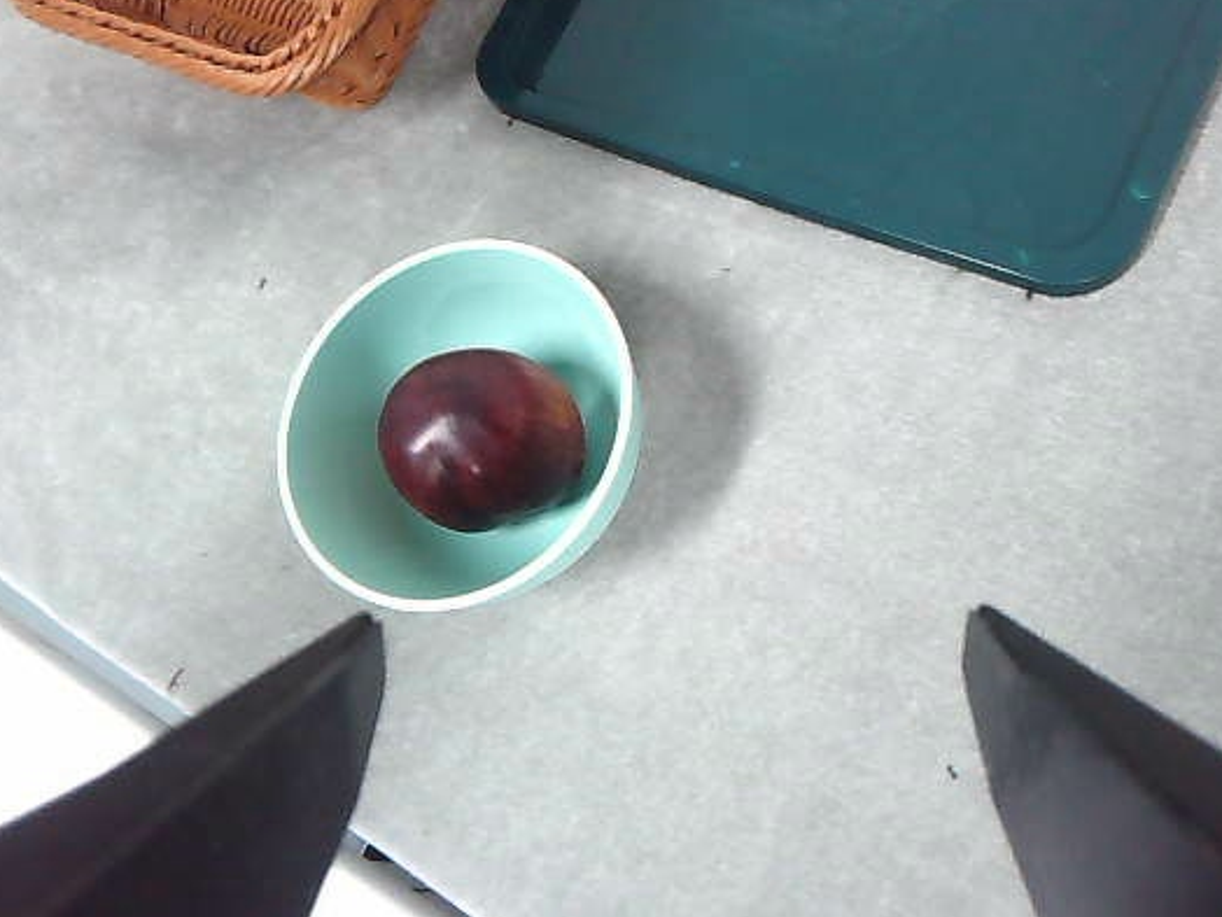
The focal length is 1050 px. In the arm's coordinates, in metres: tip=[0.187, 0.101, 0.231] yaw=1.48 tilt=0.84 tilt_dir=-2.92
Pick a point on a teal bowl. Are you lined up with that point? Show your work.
Teal bowl: pixel (353, 423)
Spot straight below the gripper: (905, 775)
Offset right in the image ~ -0.174 m
Offset up in the image ~ 0.114 m
Image right, in the arm's axes = (cos(yaw), sin(yaw)) = (cos(1.48), sin(1.48)) = (0.091, 0.996)
Image up, in the arm's axes = (-sin(yaw), cos(yaw)) = (-0.996, 0.091)
Move = offset right * image right + offset up * image up = -0.174 * (0.091, 0.996) + 0.114 * (-0.996, 0.091) = (-0.129, -0.163) m
New position = tip + move = (0.187, 0.101) + (-0.129, -0.163) = (0.058, -0.062) m
Distance to move = sqrt((-0.129)**2 + (-0.163)**2) = 0.208 m
Lined up (within 0.02 m)? 0.208 >= 0.02, so no
